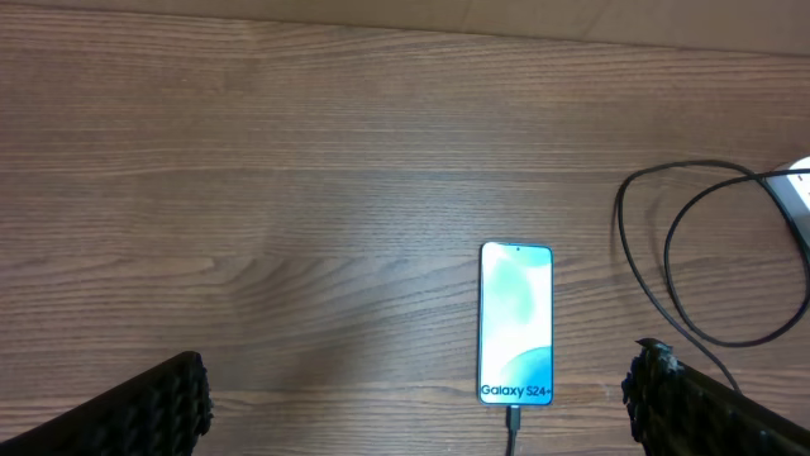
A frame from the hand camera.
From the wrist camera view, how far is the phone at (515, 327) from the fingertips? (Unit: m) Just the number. 0.340
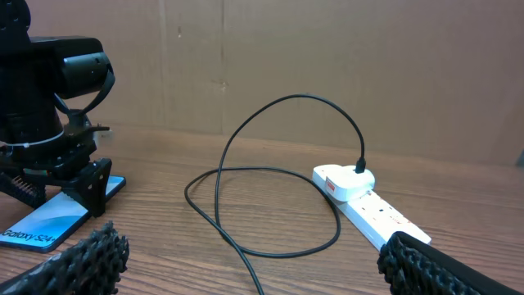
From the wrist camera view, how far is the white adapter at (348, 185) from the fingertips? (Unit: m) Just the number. 0.314
